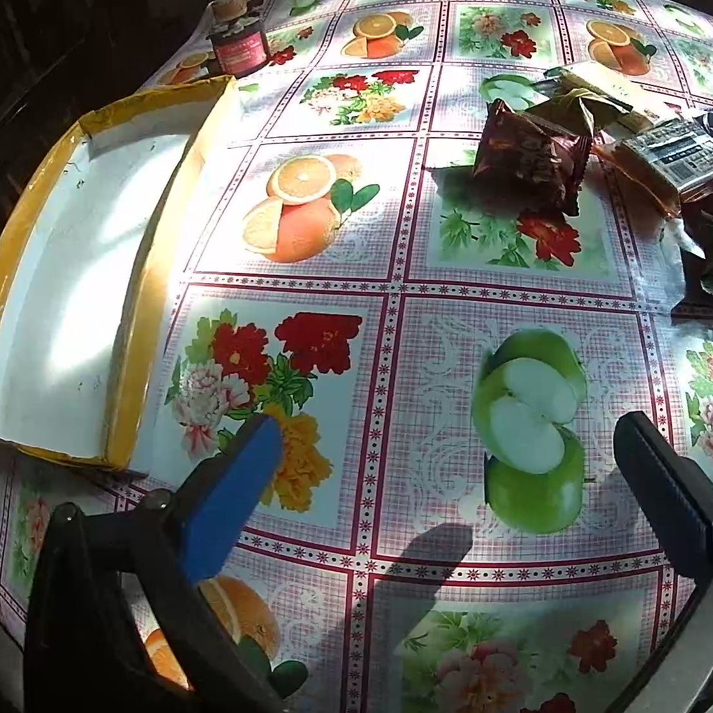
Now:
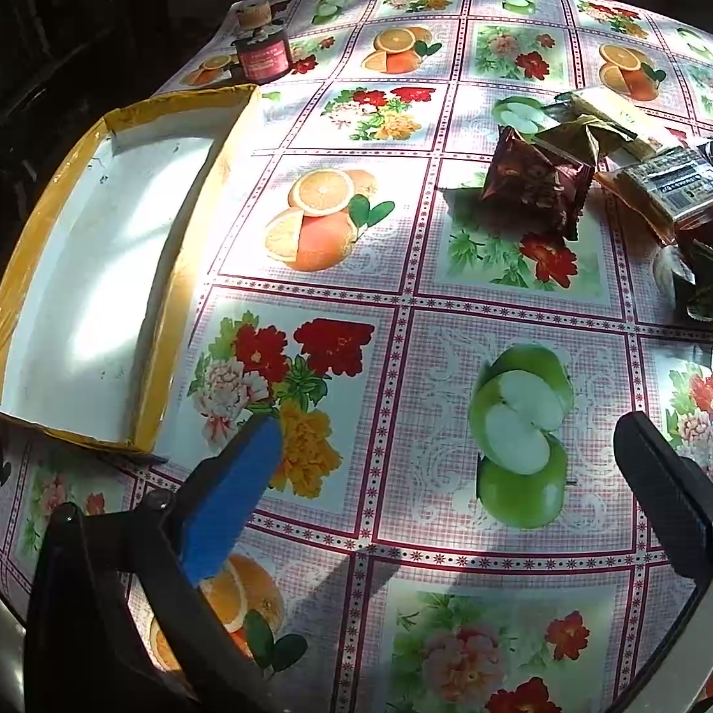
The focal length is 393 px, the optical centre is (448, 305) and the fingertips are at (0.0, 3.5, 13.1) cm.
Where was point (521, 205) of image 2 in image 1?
[516, 180]
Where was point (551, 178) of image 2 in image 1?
[547, 149]
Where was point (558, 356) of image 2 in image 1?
[567, 340]
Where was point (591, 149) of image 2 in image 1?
[586, 121]
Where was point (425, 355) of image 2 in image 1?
[420, 346]
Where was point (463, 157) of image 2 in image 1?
[451, 135]
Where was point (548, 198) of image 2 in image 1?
[545, 171]
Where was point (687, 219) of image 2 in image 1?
[691, 190]
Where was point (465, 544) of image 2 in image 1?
[476, 556]
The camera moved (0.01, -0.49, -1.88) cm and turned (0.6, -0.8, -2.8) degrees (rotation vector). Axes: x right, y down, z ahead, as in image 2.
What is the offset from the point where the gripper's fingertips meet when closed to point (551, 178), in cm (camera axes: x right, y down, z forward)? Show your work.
In image 1: (547, 149)
Lens distortion: too large to triangulate
Estimated depth ~ 21.1 cm
Right of the camera ~ 5.9 cm
Down from the camera ~ -7.3 cm
From the fingertips = (right, down, depth) - fingertips = (5.9, -7.3, 21.1) - (0.0, 3.5, 13.1) = (5.9, -10.8, 8.0) cm
Between the fingers? no
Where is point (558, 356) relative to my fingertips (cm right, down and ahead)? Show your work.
In image 1: (567, 340)
Lens distortion: small
Corrected for the turn = (567, 340) rotated by (-0.6, 0.8, 2.8) degrees = (571, 350)
Parallax in x = 571 - 558 = 13 px
Pixels from centre = 571 - 448 = 123 px
Depth = (focal length * move right - pixels from centre * move ahead) / parallax = (393 * 0.01 - 123 * (-1.88)) / 13 = (3.93 - (-231.24)) / 13 = 235.17 / 13 = 18.1 cm
Right of the camera ~ 5.3 cm
Down from the camera ~ 2.4 cm
From the fingertips = (right, down, depth) - fingertips = (5.3, 2.4, 18.1) - (0.0, 3.5, 13.1) = (5.3, -1.1, 5.0) cm
Between the fingers? no
